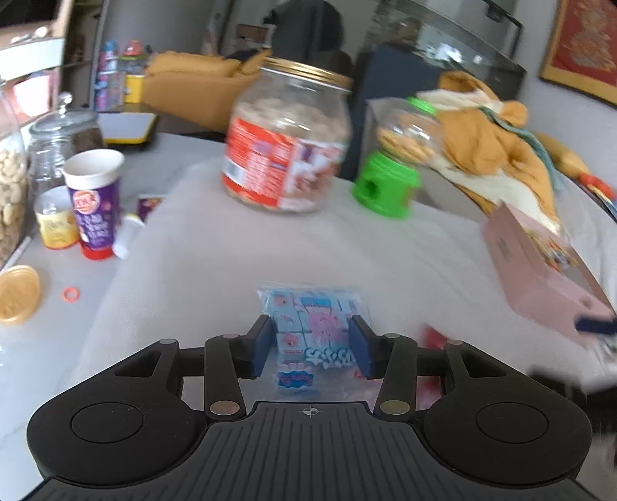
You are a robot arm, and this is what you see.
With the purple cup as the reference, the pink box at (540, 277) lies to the right in the picture.
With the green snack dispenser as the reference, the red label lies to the left in the picture.
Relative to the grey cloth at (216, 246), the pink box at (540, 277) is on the right in the image.
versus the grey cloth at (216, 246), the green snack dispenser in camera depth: farther
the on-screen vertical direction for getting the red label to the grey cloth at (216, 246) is down
